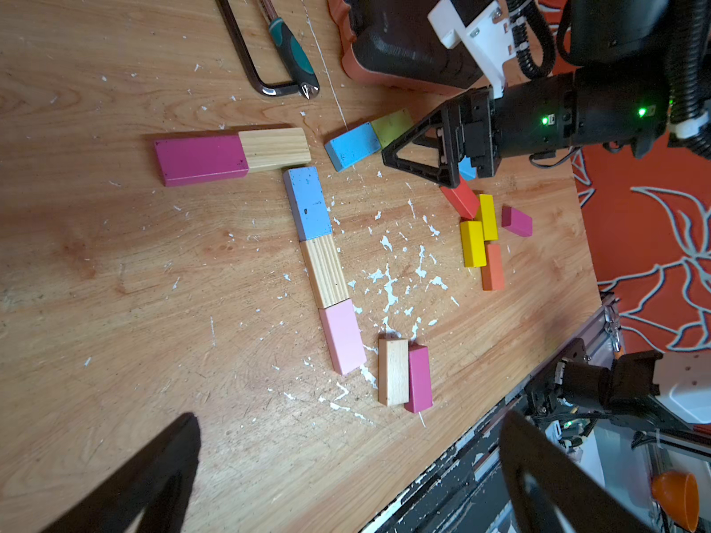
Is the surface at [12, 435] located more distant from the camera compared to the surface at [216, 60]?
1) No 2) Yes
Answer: 1) No
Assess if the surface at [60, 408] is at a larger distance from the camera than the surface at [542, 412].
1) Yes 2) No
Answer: 2) No
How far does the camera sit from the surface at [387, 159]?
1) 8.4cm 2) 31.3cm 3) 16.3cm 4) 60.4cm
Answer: 2) 31.3cm
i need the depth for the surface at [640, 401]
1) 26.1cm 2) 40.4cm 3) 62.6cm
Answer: 2) 40.4cm
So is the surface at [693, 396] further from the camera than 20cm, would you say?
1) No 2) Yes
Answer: 2) Yes
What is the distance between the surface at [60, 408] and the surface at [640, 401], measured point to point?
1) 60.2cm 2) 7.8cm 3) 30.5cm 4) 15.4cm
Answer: 1) 60.2cm
